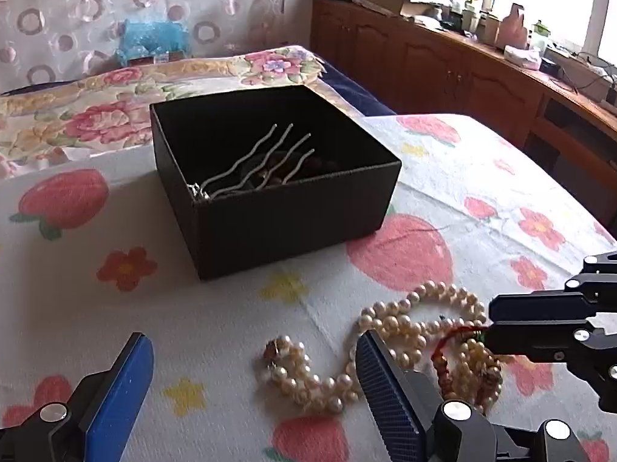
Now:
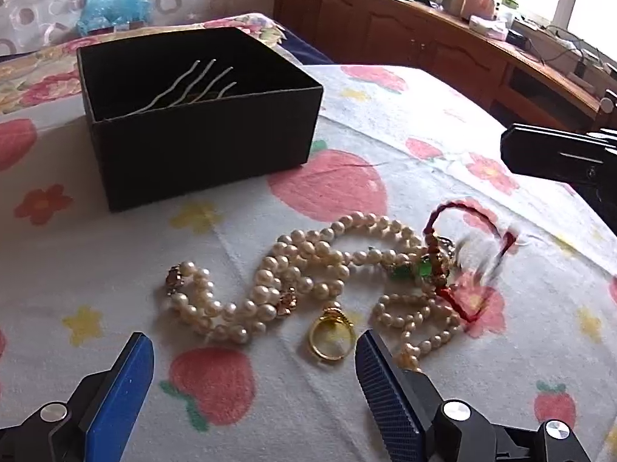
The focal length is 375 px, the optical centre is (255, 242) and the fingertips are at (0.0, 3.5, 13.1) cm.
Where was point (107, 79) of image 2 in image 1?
[184, 140]
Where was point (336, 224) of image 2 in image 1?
[412, 295]
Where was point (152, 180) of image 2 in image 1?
[243, 254]
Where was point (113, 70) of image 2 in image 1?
[189, 130]
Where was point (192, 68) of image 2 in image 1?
[270, 133]
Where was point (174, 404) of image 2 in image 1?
out of view
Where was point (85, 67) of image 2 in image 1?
[163, 127]
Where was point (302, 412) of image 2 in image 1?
out of view
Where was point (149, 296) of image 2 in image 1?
[247, 367]
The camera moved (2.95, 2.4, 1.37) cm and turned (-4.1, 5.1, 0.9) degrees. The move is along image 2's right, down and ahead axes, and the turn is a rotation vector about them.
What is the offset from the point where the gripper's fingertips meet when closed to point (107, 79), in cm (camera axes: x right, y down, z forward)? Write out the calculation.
In image 1: (184, 140)
Lens distortion: too large to triangulate
Estimated depth: about 24.2 cm
Right of the camera: about -11.0 cm
Down from the camera: about -12.1 cm
Offset = (right, down, depth) - fingertips = (-11.0, -12.1, 24.2) - (0.0, 3.5, 13.1) = (-11.0, -15.6, 11.1) cm
Between the fingers? no
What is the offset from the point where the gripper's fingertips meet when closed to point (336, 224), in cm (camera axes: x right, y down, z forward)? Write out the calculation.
In image 1: (412, 295)
Lens distortion: too large to triangulate
Estimated depth: about 19.6 cm
Right of the camera = (x - centre x) * depth / focal length = (336 - 255) * 19.6 / 375 = 4.2 cm
Down from the camera = (y - centre y) * depth / focal length = (224 - 242) * 19.6 / 375 = -0.9 cm
Offset = (right, down, depth) - fingertips = (4.2, -0.9, 19.6) - (0.0, 3.5, 13.1) = (4.2, -4.4, 6.5) cm
Between the fingers? no
